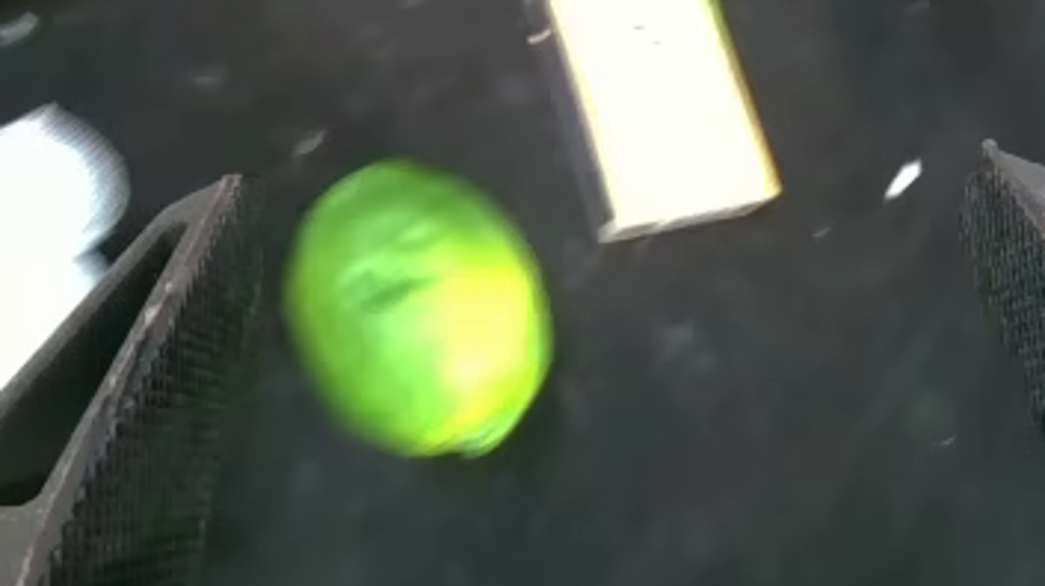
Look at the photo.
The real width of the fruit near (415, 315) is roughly 2.7 in.
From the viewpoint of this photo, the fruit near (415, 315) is 9.3 in away.
